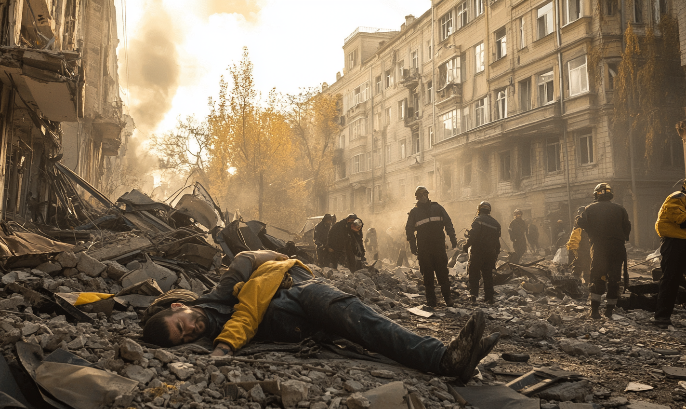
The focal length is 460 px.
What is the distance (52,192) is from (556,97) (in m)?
19.9

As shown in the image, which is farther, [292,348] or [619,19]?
[619,19]

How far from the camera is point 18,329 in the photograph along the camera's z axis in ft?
10.1

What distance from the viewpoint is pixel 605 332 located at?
5.70m

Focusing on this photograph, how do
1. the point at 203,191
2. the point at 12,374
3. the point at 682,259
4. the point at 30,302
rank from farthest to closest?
the point at 203,191, the point at 682,259, the point at 30,302, the point at 12,374

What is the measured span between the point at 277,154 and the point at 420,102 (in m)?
11.3

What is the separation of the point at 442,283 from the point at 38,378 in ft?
20.6

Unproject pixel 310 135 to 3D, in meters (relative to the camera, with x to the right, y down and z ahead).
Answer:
(-2.84, -6.08, 41.16)

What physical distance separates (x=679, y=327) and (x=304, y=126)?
35836 millimetres

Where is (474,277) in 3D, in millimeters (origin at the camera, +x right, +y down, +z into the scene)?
(2409, 1325, 8492)

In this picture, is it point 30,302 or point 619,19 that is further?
point 619,19

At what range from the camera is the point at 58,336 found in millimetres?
3100

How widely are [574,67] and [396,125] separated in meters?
17.6

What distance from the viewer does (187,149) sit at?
132 feet

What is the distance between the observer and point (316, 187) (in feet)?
131

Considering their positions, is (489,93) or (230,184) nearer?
(489,93)

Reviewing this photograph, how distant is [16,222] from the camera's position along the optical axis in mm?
8609

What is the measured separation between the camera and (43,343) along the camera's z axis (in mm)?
3059

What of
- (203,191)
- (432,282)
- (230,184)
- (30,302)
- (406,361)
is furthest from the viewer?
(230,184)

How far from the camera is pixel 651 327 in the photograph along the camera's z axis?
5941mm

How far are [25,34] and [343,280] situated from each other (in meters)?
7.95

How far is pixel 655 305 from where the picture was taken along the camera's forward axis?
6.89 meters

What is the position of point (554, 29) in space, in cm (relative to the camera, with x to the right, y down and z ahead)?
(976, -807, 2141)
